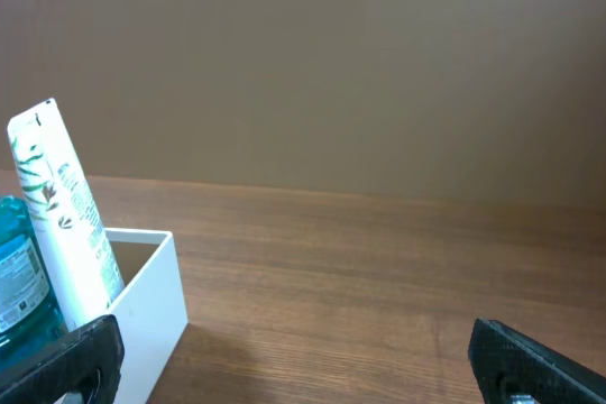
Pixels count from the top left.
1. how far is the hand from the bottle at pixel x=0, y=287 at the finger tips
a: 665 mm
b: 196 mm
c: 442 mm
d: 294 mm
d
